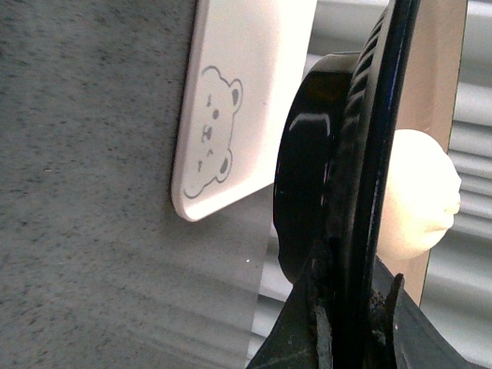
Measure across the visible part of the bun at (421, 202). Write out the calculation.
True size ≈ 5.1 cm
Edge pixels: (414, 258), (431, 137)
Size in pixels = √((431 - 414)² + (258 - 137)²) = 122 px
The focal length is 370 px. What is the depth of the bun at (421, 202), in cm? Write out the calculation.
Depth = focal length · true size / size in pixels = 370 · 5.1 / 122 = 15.5 cm
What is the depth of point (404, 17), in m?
0.07
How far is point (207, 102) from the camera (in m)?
0.31
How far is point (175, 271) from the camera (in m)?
0.33
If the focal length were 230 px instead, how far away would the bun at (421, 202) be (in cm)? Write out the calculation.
Depth = focal length · true size / size in pixels = 230 · 5.1 / 122 = 9.6 cm
